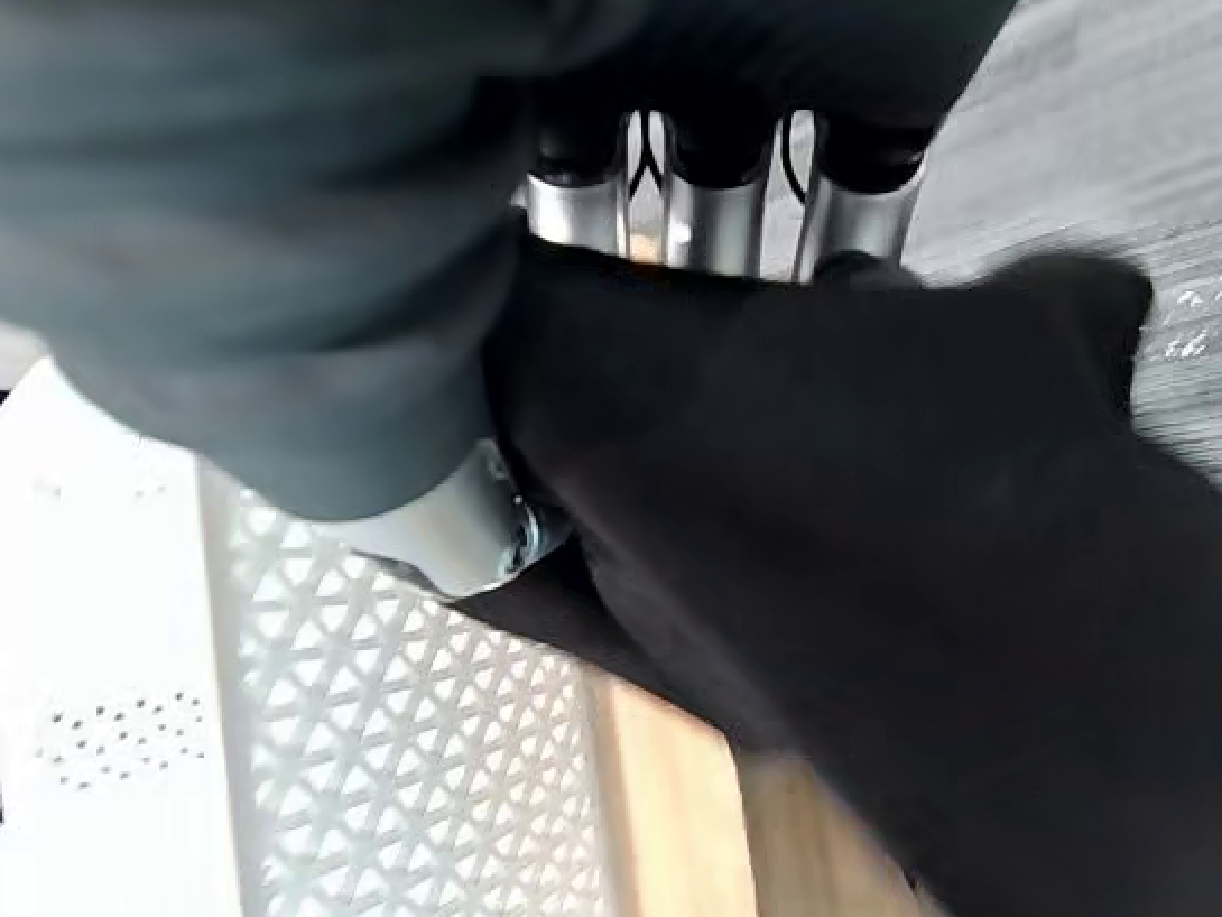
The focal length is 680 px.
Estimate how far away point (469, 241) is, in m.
0.06
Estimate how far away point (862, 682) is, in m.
0.07
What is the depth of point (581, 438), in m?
0.07
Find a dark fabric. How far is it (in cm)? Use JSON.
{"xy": [886, 536], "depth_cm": 6.7}
